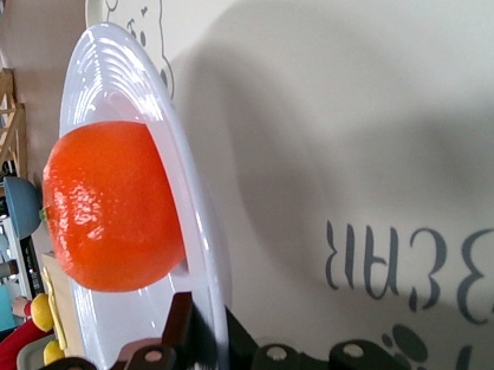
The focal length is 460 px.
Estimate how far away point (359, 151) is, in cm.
16.6
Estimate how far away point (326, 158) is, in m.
0.182
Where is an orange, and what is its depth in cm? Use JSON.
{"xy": [110, 214], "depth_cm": 17.0}
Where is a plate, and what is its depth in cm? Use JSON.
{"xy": [112, 83], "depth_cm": 20.6}
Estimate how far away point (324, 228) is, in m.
0.191
